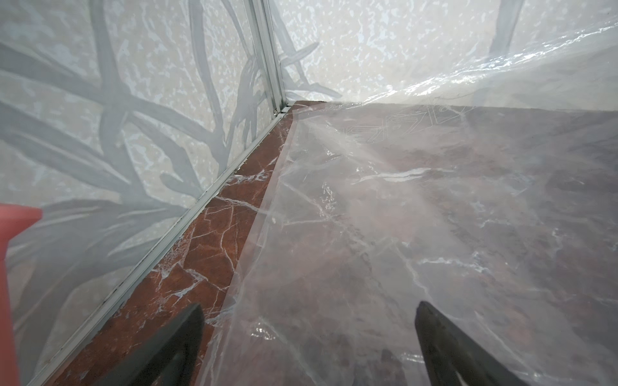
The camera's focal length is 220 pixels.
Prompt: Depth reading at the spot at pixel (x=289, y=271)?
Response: 200 mm

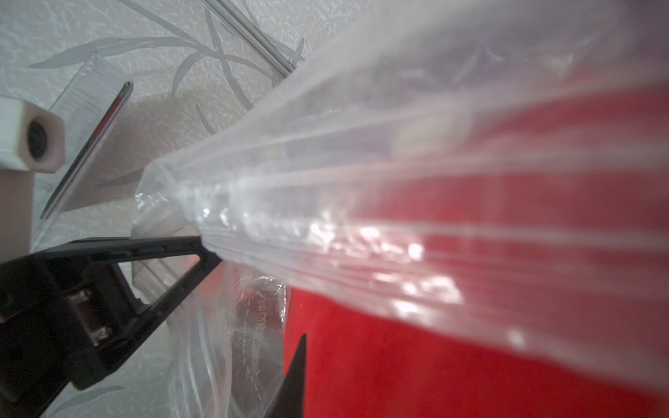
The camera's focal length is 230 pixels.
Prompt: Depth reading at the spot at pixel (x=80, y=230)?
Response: 426 mm

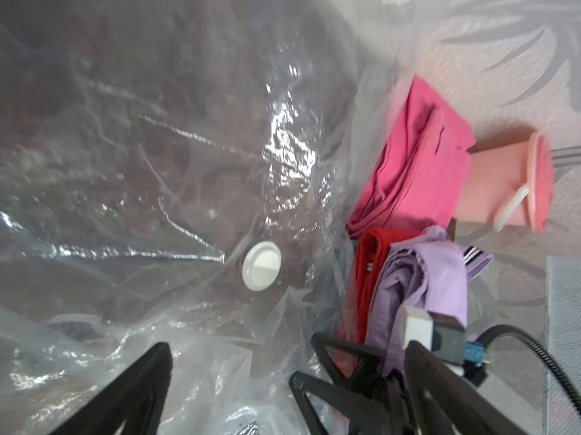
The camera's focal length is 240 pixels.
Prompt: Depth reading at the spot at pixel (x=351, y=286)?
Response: 343 mm

